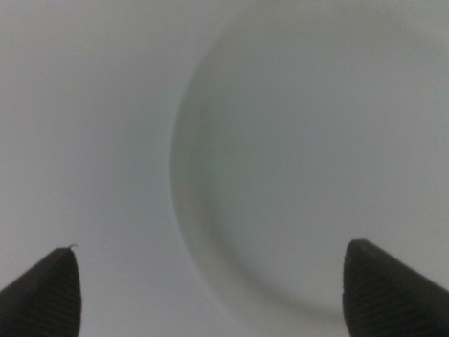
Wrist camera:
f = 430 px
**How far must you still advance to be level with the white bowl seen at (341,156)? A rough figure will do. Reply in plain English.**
Counting only the direction the gripper points, the white bowl seen at (341,156) is ahead of the jaw tips by 11 cm.

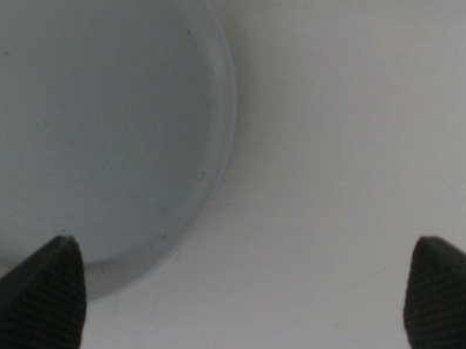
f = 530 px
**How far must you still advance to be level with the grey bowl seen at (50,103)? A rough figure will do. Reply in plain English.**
Counting only the direction the gripper points, the grey bowl seen at (50,103) is ahead of the jaw tips by 15 cm.

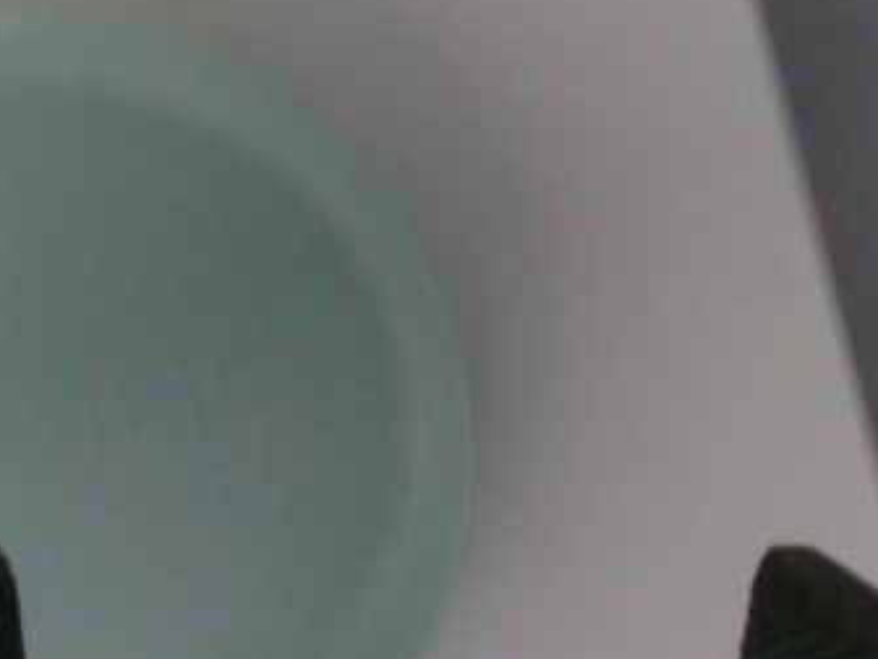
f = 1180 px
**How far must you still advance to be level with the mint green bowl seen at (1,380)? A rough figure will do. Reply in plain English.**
Counting only the direction the gripper points, the mint green bowl seen at (1,380) is ahead of the jaw tips by 14 cm.

